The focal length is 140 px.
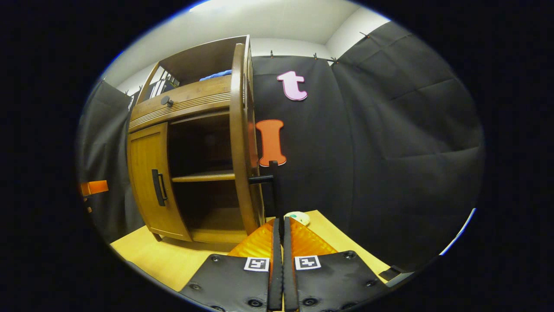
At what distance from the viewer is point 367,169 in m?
0.749

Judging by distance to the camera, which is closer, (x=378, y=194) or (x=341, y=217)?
(x=378, y=194)

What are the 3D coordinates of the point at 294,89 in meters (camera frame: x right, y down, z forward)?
(0.117, -0.570, 0.871)

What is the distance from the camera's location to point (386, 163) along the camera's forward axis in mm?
612

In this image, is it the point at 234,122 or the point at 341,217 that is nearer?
the point at 234,122

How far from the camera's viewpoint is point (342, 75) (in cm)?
85.7

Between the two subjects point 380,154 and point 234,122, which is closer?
point 234,122

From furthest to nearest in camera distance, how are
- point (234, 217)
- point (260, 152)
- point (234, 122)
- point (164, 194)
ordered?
1. point (260, 152)
2. point (234, 217)
3. point (164, 194)
4. point (234, 122)

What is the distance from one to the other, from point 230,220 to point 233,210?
0.434ft

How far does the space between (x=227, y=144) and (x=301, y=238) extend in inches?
28.81

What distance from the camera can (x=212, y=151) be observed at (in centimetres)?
73.0

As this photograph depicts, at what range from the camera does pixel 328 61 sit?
3.126 ft

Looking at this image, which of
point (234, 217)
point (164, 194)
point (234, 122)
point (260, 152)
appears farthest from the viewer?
point (260, 152)

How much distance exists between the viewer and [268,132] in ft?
2.791

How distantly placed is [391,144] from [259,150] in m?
0.791

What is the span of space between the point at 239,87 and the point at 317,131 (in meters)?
0.831

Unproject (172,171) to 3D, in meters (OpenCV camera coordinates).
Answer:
(-0.379, 0.049, 0.391)

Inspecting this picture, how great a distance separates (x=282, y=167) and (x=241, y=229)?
493 mm

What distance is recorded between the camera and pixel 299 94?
87.5 cm

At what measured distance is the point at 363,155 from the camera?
2.561 ft

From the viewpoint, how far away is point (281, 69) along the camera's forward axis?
0.876 metres

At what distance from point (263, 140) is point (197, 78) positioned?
2.477 feet

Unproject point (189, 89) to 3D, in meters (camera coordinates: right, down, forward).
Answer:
(-0.320, -0.289, 0.365)
